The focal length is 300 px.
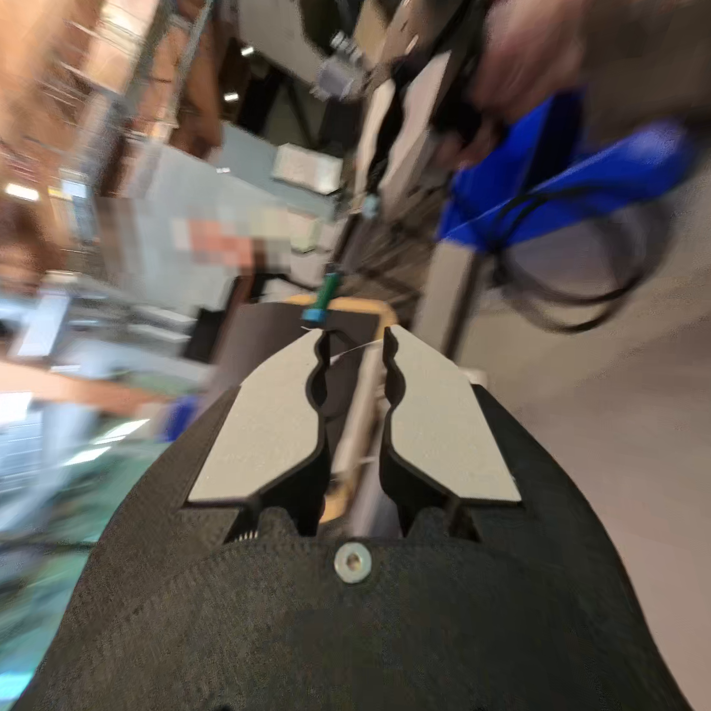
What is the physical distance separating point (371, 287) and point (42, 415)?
136.59 inches

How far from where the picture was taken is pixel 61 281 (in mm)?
2363

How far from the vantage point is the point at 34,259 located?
10.095ft

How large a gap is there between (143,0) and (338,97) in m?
1.74

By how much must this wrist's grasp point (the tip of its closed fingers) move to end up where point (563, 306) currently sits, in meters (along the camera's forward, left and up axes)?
(0.243, -0.268, 0.052)

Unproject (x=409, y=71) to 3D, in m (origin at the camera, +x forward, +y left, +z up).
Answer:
(0.216, -0.039, 0.206)

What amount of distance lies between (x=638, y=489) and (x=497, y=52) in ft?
1.19

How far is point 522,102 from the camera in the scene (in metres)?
0.22

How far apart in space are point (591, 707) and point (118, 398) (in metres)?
2.94

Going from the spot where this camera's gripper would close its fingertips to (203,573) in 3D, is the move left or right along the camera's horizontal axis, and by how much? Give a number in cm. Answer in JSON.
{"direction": "left", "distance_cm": 2.5}

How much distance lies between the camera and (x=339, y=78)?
2.89 meters

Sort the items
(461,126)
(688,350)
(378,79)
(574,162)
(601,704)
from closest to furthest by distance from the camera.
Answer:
(601,704), (461,126), (378,79), (688,350), (574,162)

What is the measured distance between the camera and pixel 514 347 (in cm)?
43.5

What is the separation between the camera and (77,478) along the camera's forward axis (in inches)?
149.55

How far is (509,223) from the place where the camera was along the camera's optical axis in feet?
1.43

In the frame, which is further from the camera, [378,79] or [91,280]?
[91,280]

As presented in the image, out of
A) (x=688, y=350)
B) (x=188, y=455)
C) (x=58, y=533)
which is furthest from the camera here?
(x=58, y=533)

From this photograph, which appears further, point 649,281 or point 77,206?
point 77,206

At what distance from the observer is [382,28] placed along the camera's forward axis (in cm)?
204.2

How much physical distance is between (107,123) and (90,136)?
0.20 metres

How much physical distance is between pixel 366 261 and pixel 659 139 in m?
3.73

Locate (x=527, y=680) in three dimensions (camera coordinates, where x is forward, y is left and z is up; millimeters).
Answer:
(38, -22, -41)

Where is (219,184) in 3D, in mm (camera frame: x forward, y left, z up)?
(4265, 1946, 2448)

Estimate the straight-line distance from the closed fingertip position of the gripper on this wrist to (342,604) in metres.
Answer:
0.11

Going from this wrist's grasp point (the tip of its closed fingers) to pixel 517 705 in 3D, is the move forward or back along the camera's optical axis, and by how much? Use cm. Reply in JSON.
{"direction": "back", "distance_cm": 10.6}

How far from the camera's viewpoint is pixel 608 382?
0.31m

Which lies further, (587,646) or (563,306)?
(563,306)
